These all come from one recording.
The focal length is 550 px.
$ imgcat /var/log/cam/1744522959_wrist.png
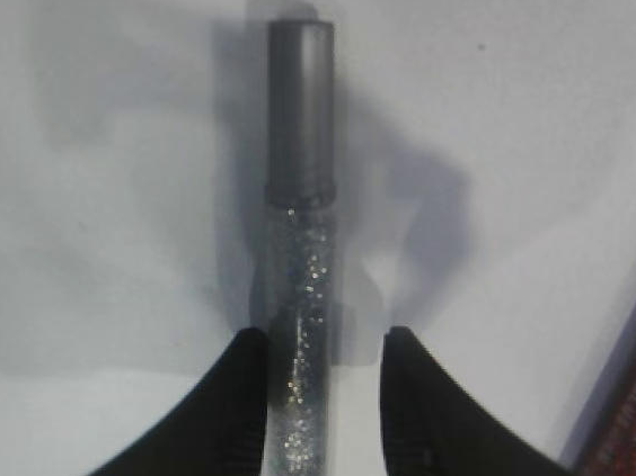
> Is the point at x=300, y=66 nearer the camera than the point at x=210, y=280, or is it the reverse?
the point at x=300, y=66
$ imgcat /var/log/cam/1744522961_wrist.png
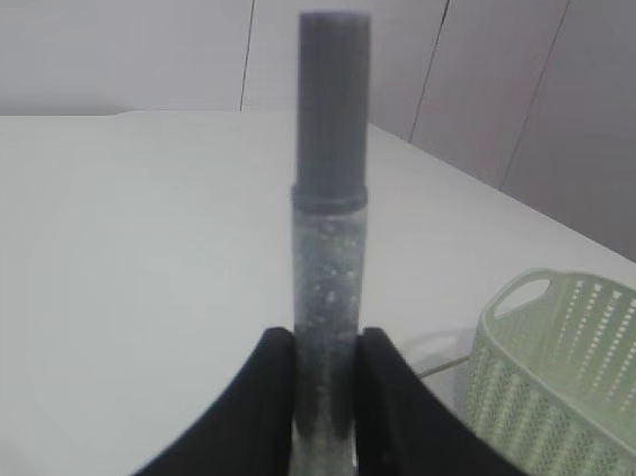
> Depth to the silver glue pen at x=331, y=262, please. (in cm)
about 10.8 centimetres
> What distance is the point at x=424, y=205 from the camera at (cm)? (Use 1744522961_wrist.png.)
about 67.7 centimetres
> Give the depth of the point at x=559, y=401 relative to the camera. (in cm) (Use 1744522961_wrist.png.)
about 25.8 centimetres
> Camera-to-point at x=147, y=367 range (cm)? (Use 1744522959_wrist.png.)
about 12.6 centimetres
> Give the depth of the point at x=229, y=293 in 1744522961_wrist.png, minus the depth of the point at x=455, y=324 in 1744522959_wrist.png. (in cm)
30.5 centimetres
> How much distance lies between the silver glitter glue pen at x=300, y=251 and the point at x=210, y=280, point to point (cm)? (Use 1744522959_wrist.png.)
about 2.4 centimetres
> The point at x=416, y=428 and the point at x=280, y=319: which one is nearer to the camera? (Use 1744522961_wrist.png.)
the point at x=416, y=428
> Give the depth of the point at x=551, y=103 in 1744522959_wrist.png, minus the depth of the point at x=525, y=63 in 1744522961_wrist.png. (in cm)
-107.8 centimetres
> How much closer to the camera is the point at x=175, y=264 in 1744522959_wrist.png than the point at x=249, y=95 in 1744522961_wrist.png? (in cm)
76.3 centimetres
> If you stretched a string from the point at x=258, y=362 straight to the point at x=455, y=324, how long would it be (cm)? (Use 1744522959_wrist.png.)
about 5.2 centimetres
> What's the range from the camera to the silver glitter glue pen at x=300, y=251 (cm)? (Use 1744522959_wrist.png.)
about 10.7 centimetres
